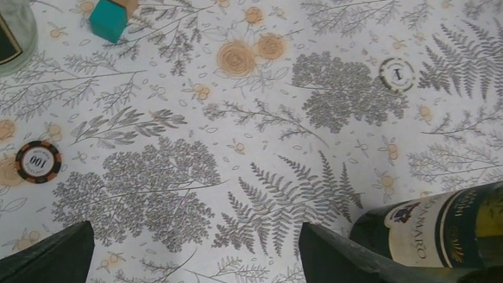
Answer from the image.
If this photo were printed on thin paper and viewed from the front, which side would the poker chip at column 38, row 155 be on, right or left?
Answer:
Left.
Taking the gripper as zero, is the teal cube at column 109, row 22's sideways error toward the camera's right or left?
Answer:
Left.
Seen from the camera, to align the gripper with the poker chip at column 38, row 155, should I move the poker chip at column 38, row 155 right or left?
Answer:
Right.
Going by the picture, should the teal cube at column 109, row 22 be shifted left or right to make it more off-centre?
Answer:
Left.
